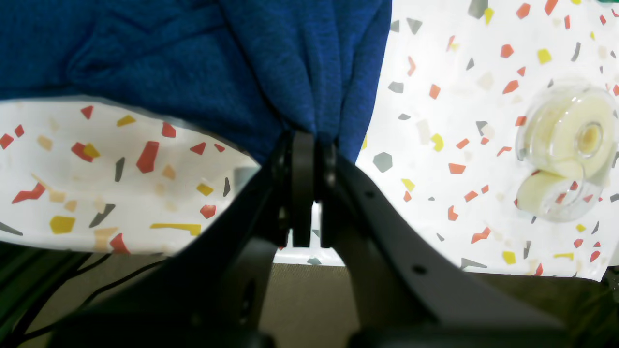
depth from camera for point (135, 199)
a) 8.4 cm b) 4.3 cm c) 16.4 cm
c
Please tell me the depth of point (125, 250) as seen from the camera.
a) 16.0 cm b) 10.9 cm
a
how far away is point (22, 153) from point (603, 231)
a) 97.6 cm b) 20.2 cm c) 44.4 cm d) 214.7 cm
c
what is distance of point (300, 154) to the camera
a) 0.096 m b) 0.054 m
a
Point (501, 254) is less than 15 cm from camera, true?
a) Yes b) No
b
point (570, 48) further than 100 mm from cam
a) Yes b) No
a
